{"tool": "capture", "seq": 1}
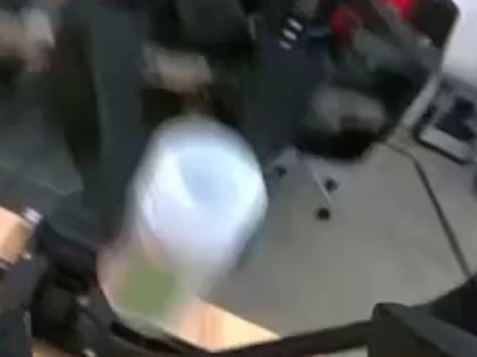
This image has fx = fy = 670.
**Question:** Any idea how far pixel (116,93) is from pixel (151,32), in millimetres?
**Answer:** 25mm

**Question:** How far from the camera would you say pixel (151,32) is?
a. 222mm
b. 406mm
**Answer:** a. 222mm

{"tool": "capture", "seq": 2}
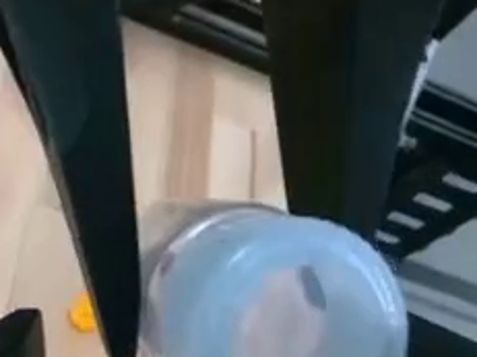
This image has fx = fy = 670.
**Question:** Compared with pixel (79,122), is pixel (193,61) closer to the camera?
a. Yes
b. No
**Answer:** b. No

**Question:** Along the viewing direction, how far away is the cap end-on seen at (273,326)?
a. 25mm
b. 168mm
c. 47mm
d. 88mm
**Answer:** d. 88mm

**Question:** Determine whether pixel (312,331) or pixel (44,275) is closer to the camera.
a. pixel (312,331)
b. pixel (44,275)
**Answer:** a. pixel (312,331)

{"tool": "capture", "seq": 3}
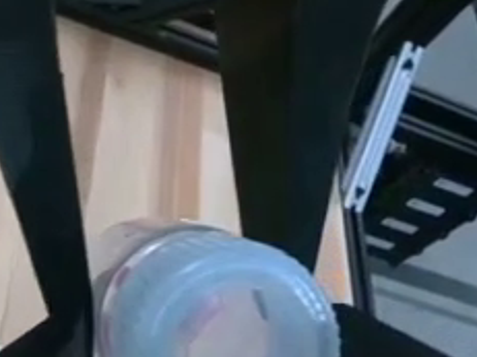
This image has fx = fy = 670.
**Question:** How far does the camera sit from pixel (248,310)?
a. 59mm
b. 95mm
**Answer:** b. 95mm

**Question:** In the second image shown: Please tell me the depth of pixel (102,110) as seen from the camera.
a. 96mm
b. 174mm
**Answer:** a. 96mm

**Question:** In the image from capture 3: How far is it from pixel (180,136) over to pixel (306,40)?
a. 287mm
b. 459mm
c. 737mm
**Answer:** b. 459mm

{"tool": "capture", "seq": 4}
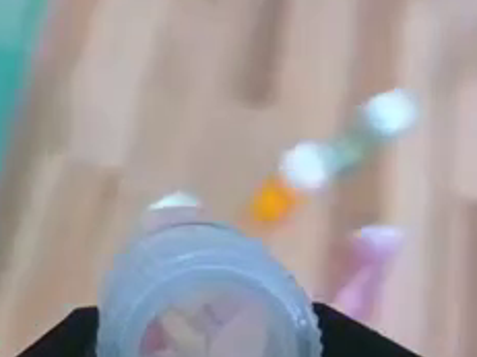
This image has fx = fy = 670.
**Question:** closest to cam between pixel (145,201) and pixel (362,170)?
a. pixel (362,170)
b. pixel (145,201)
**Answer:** b. pixel (145,201)

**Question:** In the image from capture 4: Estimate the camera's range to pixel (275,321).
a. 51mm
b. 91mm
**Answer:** b. 91mm

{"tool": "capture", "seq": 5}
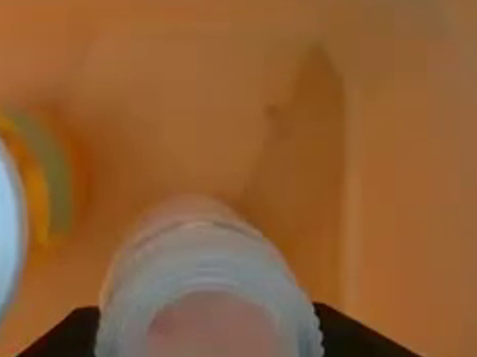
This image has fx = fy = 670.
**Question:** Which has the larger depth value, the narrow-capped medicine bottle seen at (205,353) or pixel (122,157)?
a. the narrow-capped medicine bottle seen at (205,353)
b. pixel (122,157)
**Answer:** b. pixel (122,157)

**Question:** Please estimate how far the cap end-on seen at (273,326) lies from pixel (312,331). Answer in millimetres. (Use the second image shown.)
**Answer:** 5mm

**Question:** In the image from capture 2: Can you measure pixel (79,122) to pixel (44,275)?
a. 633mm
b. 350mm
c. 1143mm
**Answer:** b. 350mm

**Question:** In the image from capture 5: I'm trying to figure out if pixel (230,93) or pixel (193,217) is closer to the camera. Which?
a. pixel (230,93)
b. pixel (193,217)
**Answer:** b. pixel (193,217)

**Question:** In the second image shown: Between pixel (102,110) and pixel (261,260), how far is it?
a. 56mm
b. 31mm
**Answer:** b. 31mm

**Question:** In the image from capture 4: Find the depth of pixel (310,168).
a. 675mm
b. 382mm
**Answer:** b. 382mm

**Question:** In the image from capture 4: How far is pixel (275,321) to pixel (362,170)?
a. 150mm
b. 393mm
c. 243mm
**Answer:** b. 393mm

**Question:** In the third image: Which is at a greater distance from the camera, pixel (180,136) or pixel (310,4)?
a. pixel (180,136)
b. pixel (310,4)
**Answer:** a. pixel (180,136)

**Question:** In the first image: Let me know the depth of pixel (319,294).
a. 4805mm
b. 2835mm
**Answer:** b. 2835mm

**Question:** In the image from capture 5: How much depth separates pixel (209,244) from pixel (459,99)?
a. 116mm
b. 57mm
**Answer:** b. 57mm

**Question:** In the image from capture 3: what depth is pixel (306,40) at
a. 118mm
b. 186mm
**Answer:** a. 118mm

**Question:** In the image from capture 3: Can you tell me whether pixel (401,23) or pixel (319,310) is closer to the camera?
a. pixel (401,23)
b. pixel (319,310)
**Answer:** b. pixel (319,310)

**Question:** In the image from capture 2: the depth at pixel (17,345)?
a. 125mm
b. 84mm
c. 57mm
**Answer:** b. 84mm

